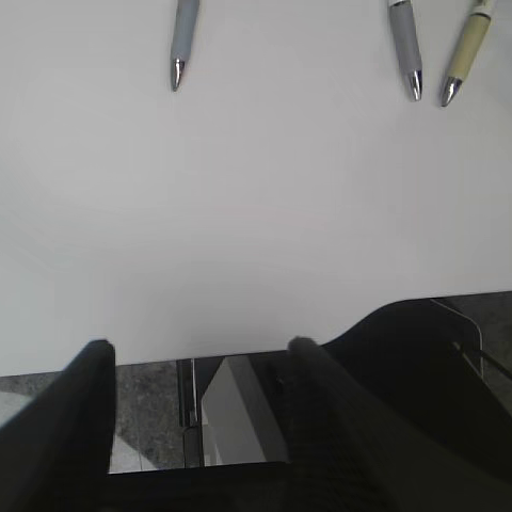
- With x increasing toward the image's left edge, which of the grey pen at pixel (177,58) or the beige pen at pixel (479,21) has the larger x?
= the grey pen
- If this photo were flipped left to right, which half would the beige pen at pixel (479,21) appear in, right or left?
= left
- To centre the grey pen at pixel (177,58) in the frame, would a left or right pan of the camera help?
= left
